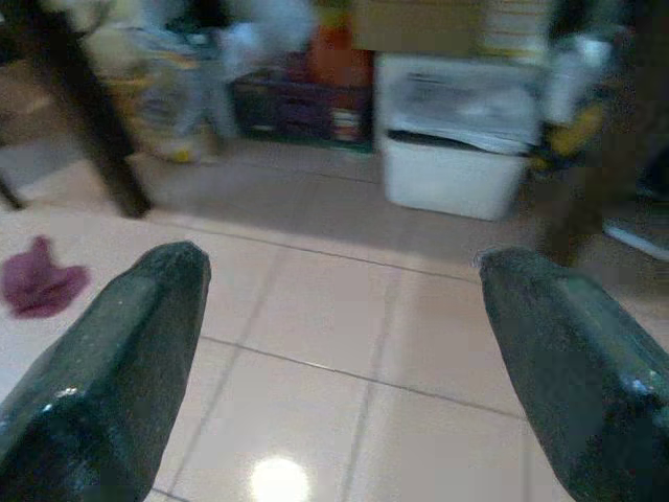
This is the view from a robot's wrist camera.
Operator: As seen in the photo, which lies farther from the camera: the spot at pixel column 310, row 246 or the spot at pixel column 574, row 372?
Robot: The spot at pixel column 310, row 246.
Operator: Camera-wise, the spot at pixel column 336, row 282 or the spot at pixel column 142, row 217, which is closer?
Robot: The spot at pixel column 336, row 282.
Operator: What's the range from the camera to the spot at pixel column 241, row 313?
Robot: Approximately 36 inches.
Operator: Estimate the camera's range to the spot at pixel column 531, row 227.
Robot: Approximately 40 inches.
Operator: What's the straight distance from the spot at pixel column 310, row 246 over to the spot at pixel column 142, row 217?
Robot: Approximately 19 inches.
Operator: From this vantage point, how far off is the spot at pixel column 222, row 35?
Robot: Approximately 45 inches.
